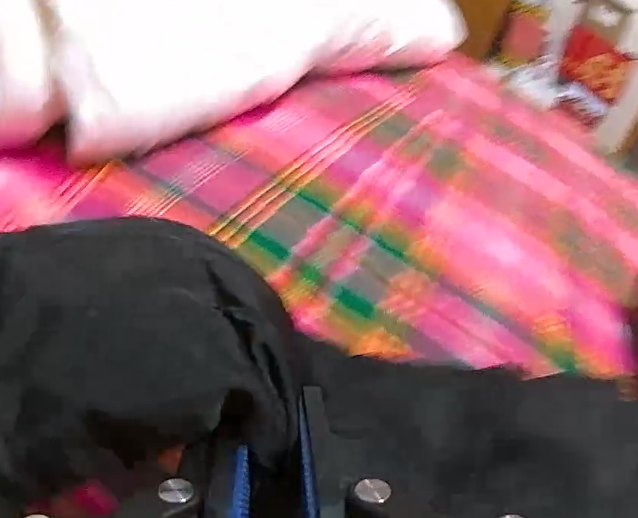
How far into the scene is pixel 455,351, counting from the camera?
11.9 inches

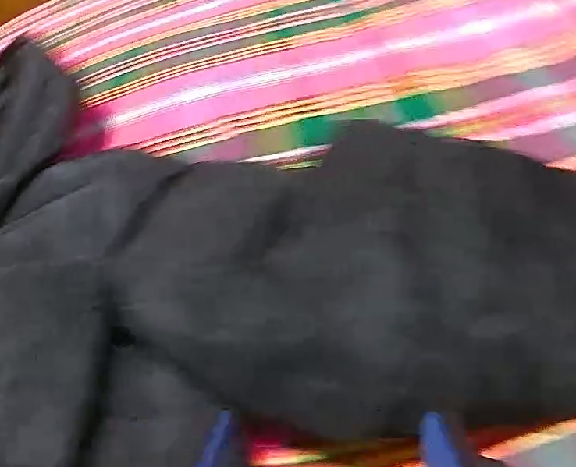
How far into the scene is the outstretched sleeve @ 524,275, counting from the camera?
8.1 inches

